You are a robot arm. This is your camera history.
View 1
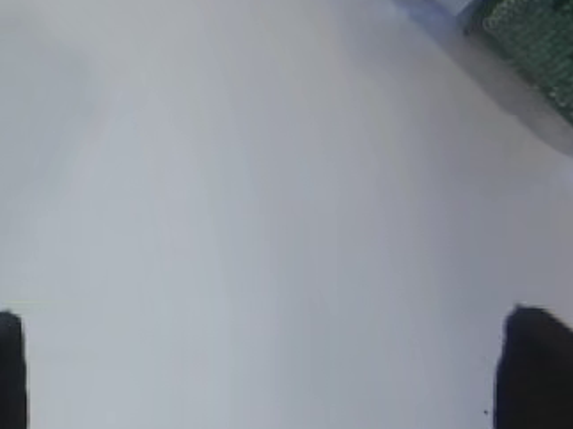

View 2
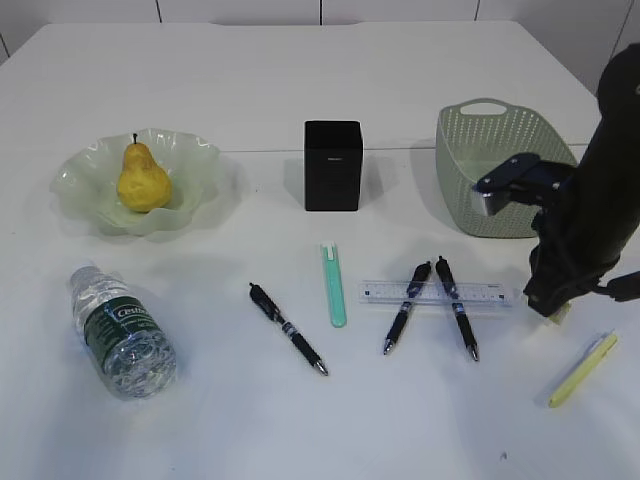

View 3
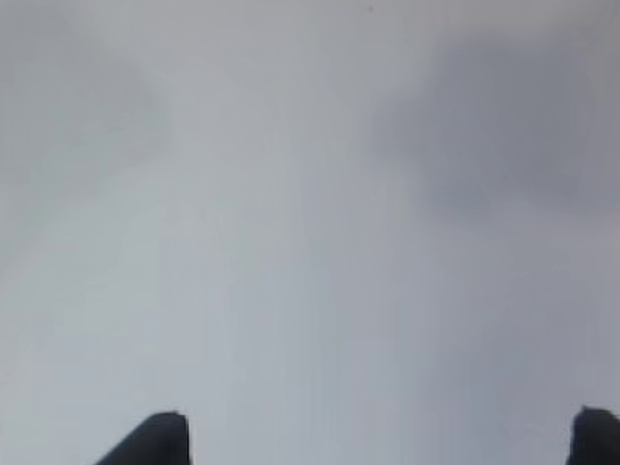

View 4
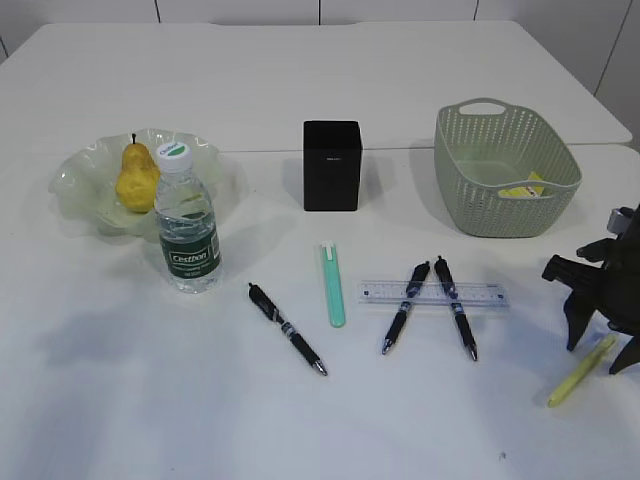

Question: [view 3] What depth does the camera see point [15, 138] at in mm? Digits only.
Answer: 278

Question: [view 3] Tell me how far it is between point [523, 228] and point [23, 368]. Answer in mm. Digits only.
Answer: 183

